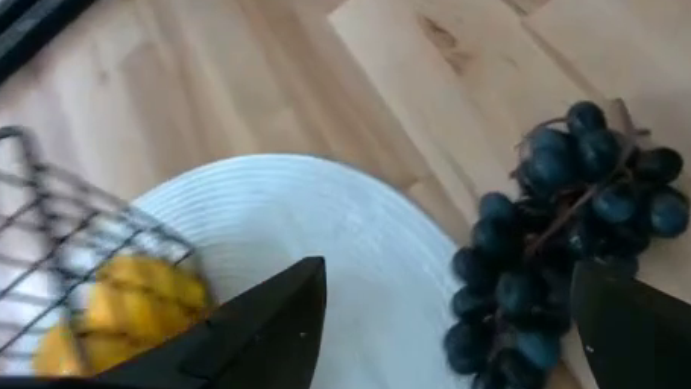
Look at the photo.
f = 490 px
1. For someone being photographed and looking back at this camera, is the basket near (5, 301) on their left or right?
right
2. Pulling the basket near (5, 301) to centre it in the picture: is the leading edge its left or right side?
right
